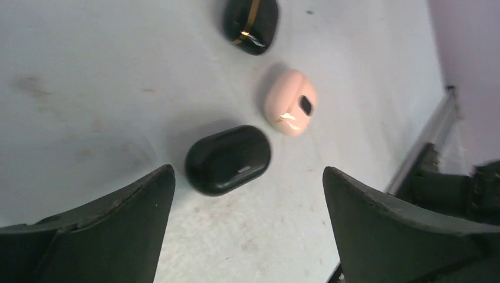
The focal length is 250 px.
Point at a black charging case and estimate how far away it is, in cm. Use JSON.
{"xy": [228, 159], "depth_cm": 16.0}
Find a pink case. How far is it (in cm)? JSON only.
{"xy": [290, 99], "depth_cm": 20.0}
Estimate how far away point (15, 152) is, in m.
0.12
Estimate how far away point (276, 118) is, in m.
0.20
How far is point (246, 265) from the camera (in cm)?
19.8
